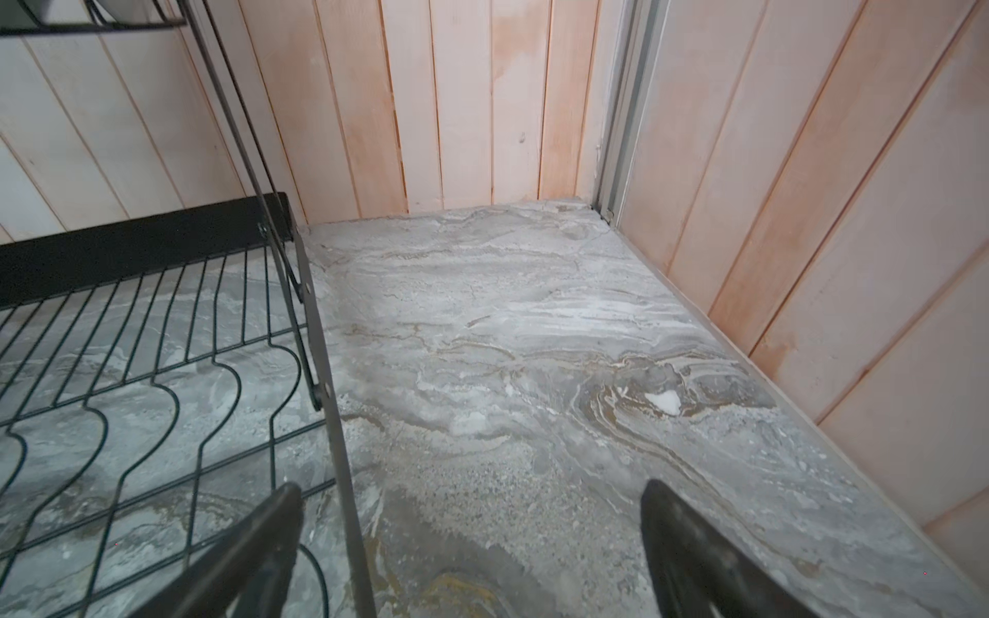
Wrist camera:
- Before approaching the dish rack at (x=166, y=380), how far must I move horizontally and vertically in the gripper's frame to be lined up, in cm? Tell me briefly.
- It's 22.1 cm left and 7.5 cm down.
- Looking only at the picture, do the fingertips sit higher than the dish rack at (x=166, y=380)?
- No.
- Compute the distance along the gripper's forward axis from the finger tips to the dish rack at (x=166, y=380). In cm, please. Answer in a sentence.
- The forward distance from the fingertips along the tool axis to the dish rack at (x=166, y=380) is 14.4 cm.
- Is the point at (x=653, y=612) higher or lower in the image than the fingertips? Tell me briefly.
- In the image, the point at (x=653, y=612) appears lower than the fingertips.
